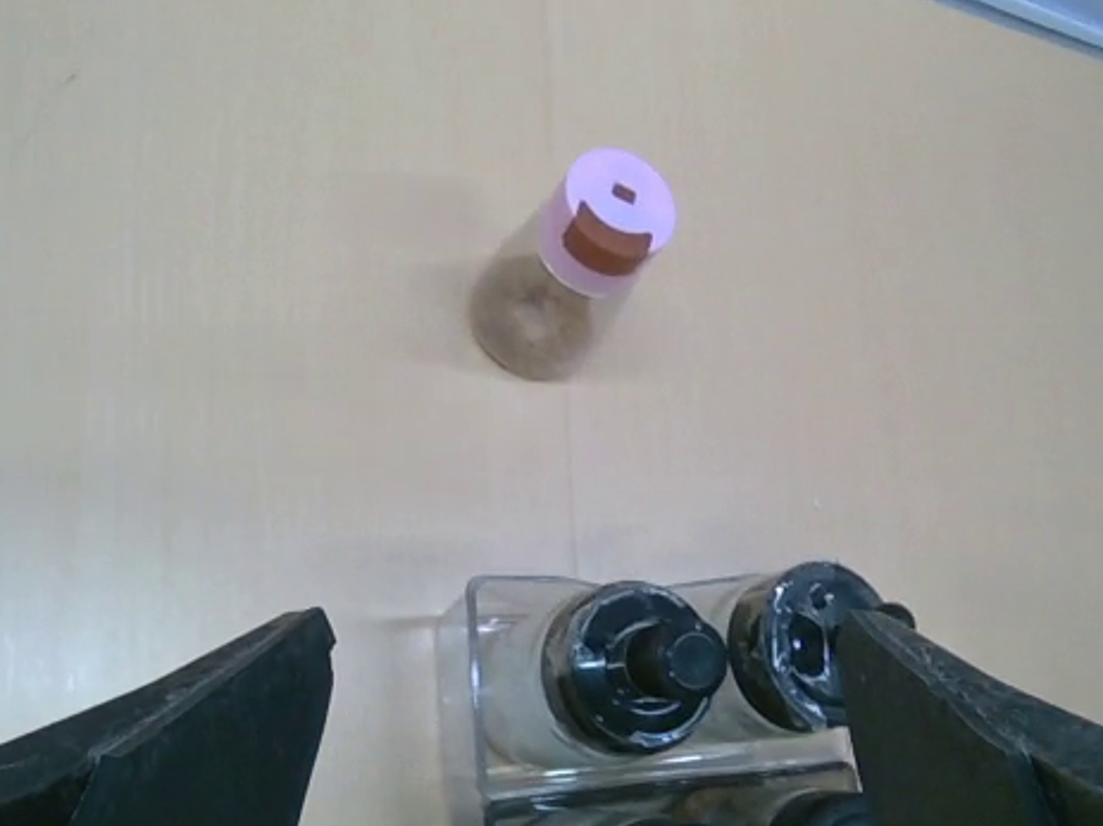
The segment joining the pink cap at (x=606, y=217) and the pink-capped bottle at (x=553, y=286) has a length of 4 cm.
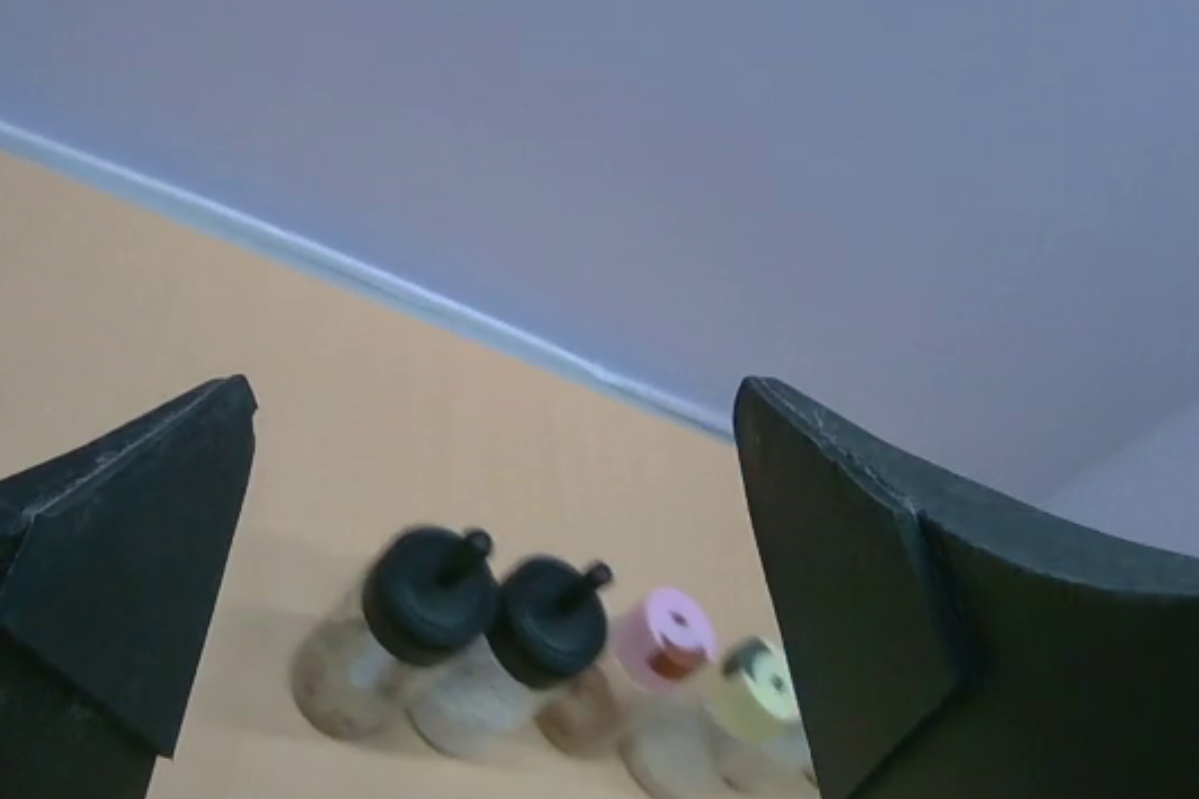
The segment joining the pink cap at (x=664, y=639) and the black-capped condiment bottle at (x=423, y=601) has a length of 14 cm.
